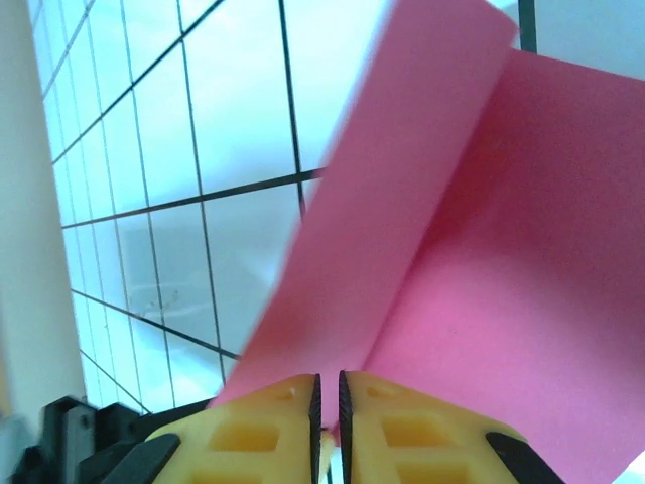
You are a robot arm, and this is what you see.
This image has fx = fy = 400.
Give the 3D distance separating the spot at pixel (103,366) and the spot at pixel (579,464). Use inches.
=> ~22.6 inches
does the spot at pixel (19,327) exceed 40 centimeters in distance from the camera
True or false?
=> True
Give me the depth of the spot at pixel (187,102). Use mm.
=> Maybe 250 millimeters.
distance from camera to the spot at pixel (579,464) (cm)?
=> Somewhere near 10.6 centimeters.
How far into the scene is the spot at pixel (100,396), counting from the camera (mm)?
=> About 581 millimeters from the camera.
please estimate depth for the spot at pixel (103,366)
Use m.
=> Depth: 0.536 meters.
